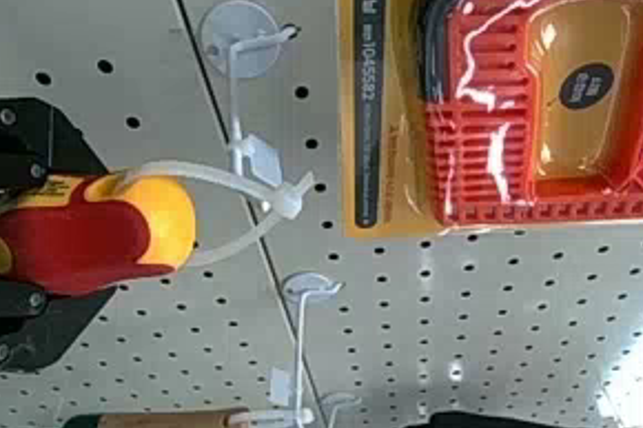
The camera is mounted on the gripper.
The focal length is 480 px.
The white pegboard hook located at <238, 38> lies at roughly 20.2 cm from the camera.
